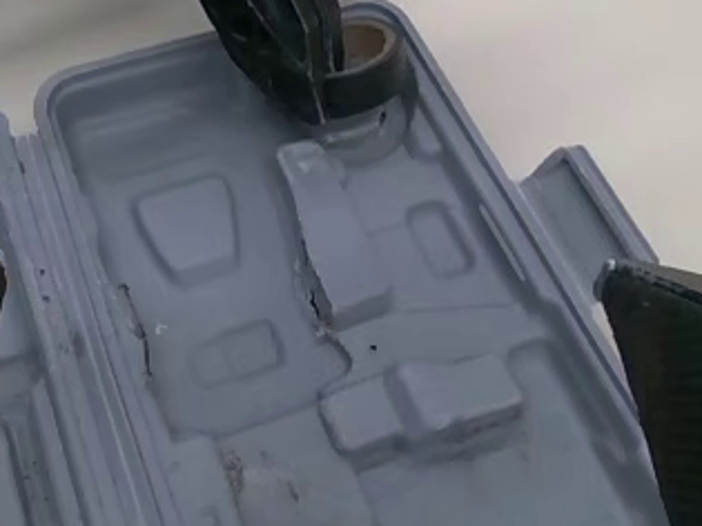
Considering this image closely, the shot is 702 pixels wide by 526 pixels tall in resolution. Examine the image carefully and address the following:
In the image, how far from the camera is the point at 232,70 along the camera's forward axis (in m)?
0.266

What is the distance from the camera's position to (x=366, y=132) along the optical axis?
0.262 m

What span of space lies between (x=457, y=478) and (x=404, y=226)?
0.070 m

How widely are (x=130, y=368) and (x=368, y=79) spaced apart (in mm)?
105

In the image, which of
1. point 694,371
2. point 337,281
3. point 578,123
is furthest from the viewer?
point 578,123

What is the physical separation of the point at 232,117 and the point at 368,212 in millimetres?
52

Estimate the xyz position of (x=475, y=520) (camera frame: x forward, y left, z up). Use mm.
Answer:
(217, -29, -61)

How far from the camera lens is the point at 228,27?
0.779 feet

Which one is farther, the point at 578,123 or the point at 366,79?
the point at 578,123

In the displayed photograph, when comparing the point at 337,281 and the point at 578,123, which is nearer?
the point at 337,281

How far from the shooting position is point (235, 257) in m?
0.240

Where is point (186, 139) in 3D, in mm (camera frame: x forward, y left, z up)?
(256, 49, 36)

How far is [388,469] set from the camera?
0.218 metres

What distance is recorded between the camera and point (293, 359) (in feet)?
0.751

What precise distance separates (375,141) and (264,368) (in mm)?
78

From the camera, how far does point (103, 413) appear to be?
20.4cm

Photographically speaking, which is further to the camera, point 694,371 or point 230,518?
point 230,518

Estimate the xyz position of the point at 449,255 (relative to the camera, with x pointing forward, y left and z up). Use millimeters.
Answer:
(247, -26, 2)

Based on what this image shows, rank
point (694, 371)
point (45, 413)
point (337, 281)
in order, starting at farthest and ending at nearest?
1. point (337, 281)
2. point (45, 413)
3. point (694, 371)

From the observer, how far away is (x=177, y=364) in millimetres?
223

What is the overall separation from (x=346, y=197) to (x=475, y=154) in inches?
1.59

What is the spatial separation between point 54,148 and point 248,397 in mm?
90

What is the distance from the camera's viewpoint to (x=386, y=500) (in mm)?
215
